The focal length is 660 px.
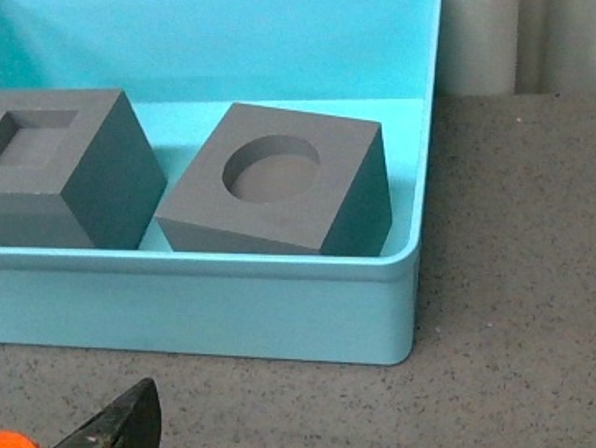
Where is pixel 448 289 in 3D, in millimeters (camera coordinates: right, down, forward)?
(85, 37, 364)

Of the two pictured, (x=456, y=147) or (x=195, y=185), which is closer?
(x=195, y=185)

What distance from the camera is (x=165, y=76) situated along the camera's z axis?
0.510 m

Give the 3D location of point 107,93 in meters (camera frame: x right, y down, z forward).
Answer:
(-0.112, -0.078, 0.406)

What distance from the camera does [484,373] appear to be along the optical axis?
0.325 m

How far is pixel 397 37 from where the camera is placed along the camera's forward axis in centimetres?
44.3

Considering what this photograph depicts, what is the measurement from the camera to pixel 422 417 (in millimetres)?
316

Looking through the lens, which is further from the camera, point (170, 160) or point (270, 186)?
point (170, 160)

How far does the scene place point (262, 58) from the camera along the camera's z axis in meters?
0.479

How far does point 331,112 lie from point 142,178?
0.145 meters

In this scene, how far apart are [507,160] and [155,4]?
0.261m

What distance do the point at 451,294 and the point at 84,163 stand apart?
0.701ft

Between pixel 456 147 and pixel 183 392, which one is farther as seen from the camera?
pixel 456 147

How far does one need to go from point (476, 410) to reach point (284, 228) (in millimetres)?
130

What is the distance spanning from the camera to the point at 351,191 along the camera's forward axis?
320 mm

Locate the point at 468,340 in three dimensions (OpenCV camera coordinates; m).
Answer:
(0.090, 0.062, 0.339)

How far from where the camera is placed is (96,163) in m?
0.379

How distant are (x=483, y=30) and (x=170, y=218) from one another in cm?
25.2

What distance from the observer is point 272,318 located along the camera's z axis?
1.026 feet

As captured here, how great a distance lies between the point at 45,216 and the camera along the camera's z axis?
36.7 centimetres

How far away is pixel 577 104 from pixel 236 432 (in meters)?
0.318

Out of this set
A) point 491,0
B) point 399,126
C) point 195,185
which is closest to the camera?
point 195,185

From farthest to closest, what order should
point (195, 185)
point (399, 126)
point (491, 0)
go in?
point (399, 126)
point (491, 0)
point (195, 185)
